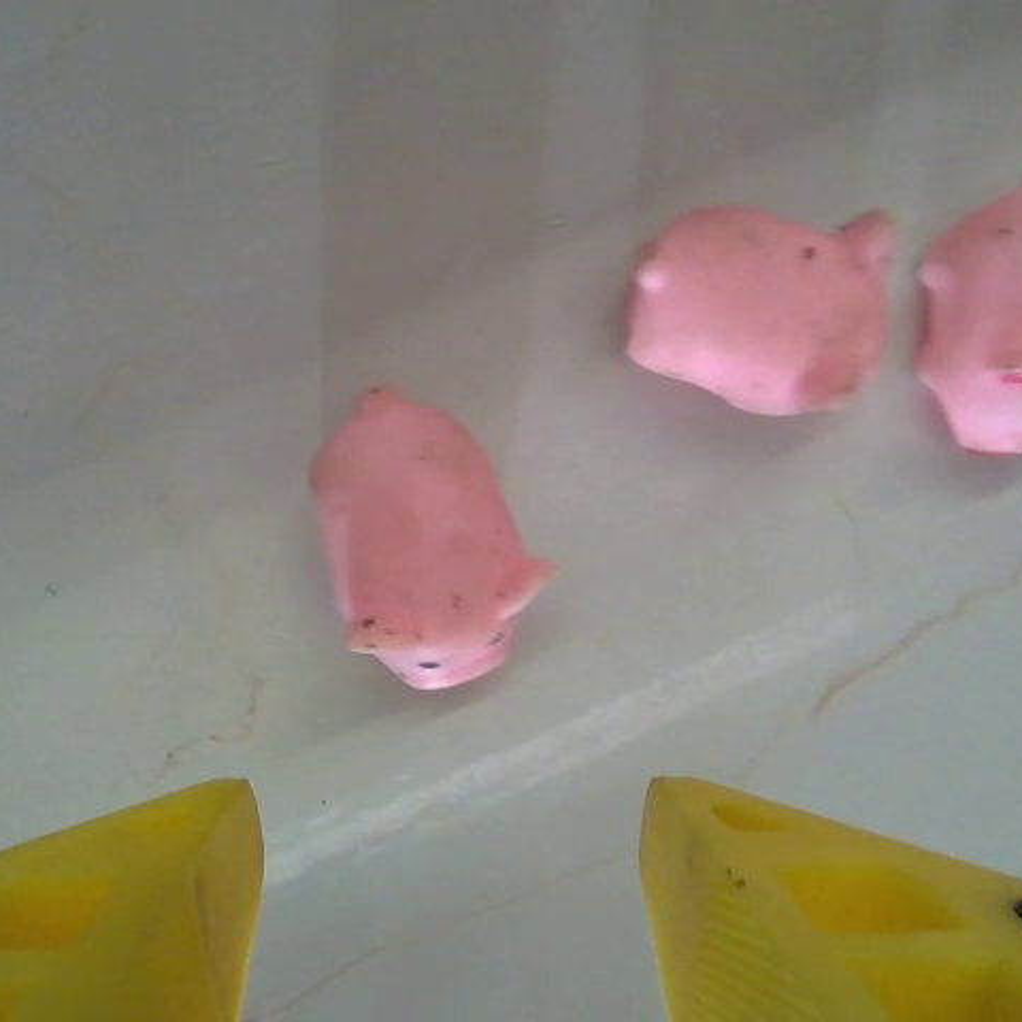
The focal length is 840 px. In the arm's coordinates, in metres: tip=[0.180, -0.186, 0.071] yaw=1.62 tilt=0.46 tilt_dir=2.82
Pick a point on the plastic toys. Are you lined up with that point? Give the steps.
Plastic toys: at (420, 533)
Going straight down, the gripper lands at: (396, 701)
Gap right in the picture ≈ 0.002 m
Gap up in the picture ≈ 0.031 m
Picture right, in the arm's axes = (cos(yaw), sin(yaw)) = (cos(1.62), sin(1.62)) = (-0.049, 0.999)
Picture up, in the arm's axes = (-sin(yaw), cos(yaw)) = (-0.999, -0.049)
Move = gap right × picture right + gap up × picture up = 0.002 × (-0.049, 0.999) + 0.031 × (-0.999, -0.049) = (-0.031, 0.000) m
New position = tip + move = (0.180, -0.186) + (-0.031, 0.000) = (0.149, -0.186) m
Distance to move = √((-0.031)² + 0.000²) = 0.031 m
Lined up (within 0.02 m)? 0.031 ≥ 0.02, so no
